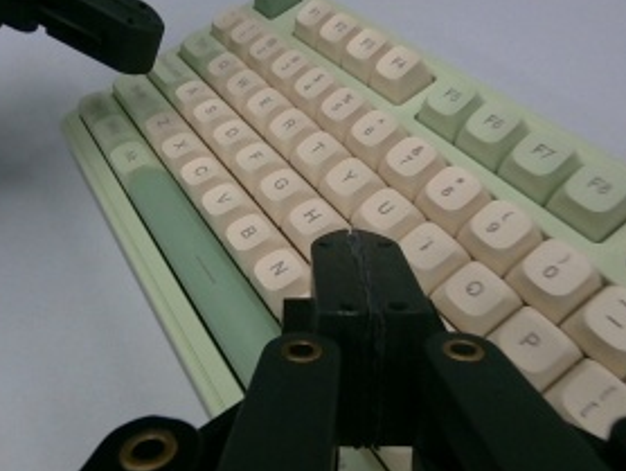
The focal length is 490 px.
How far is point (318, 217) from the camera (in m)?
0.157
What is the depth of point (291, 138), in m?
0.181
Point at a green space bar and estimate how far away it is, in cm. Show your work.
Location: (237, 318)
Endpoints: (181, 283), (227, 254)
Size in the image = √((227 − 181)² + (283 − 254)²) = 54 px
Actual size ≈ 1.7 cm
Depth = focal length × actual size / size in the image = 490 × 1.7 / 54 = 15.4 cm
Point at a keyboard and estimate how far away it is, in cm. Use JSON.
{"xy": [296, 131], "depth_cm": 18.2}
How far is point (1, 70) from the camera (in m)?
0.322
